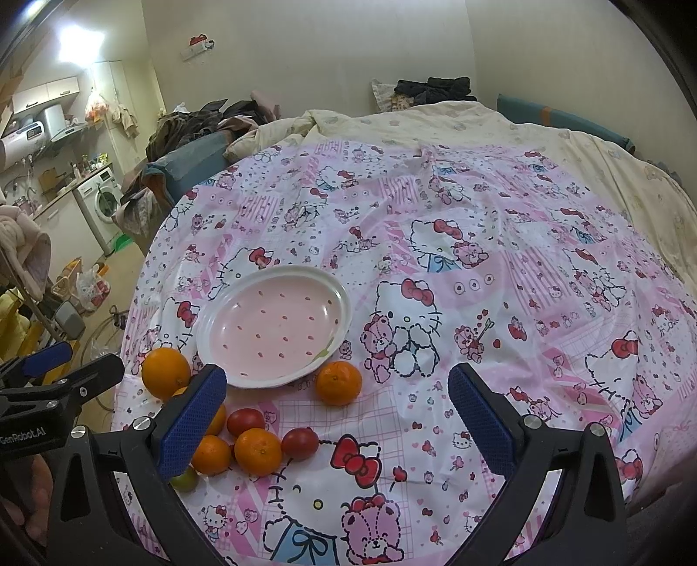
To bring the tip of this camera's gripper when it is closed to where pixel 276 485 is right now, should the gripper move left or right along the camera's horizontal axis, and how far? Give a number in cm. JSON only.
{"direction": "left", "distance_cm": 5.4}

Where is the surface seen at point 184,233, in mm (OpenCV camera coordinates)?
(-325, -120, 496)

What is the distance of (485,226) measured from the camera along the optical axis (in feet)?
1.265

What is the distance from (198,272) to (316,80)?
56.75 inches

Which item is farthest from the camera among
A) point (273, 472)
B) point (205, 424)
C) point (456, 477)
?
point (273, 472)

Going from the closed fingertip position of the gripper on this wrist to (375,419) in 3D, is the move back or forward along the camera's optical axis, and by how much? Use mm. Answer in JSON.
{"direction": "forward", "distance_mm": 90}

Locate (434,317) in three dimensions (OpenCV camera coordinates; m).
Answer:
(0.111, 0.031, 0.294)

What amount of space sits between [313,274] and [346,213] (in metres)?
0.198

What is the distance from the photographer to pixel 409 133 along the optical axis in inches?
36.71

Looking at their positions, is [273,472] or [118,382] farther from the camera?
[273,472]

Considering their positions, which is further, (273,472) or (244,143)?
(244,143)

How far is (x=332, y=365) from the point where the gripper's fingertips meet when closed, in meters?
0.121

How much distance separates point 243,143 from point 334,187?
0.470 metres

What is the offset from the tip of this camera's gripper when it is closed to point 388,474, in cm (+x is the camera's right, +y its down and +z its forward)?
(3.8, 10.8, 4.2)

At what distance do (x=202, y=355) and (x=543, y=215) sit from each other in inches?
23.90

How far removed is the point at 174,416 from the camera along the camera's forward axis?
2.80 inches

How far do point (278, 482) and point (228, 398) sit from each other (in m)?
0.114

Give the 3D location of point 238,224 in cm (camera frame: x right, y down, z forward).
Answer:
(-20.0, -13.1, 50.7)

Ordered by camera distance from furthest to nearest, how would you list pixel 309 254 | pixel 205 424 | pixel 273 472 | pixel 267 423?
pixel 309 254
pixel 267 423
pixel 273 472
pixel 205 424

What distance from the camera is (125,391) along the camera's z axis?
24.9 centimetres

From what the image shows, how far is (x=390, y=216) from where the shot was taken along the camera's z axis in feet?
1.563

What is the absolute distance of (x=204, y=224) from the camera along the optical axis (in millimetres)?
518

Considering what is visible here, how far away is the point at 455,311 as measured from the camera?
301mm

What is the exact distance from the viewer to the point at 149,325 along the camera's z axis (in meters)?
0.340

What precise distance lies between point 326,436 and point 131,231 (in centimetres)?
91.2

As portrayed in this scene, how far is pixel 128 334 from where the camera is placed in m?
0.373

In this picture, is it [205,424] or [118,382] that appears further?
[118,382]
